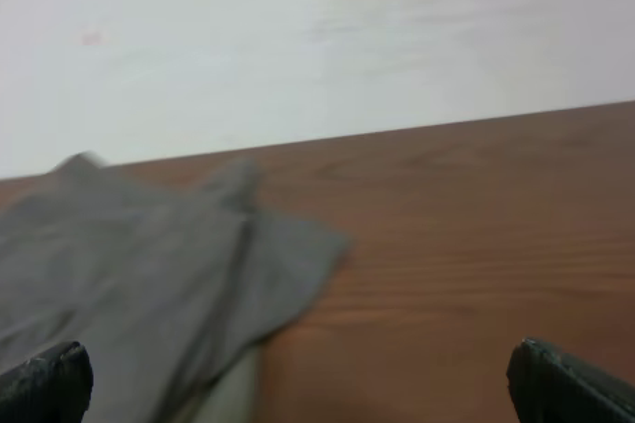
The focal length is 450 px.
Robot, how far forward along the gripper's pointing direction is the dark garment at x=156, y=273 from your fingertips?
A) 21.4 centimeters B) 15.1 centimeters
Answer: B) 15.1 centimeters
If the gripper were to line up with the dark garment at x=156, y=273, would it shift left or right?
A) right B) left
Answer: B) left
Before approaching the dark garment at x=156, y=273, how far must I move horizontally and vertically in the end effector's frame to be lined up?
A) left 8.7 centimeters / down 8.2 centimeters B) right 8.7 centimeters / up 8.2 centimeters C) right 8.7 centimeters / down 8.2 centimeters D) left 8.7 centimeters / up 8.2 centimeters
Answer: A) left 8.7 centimeters / down 8.2 centimeters
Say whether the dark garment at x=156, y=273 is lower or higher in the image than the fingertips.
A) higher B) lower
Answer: A) higher
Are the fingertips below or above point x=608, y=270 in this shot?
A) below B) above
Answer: A) below
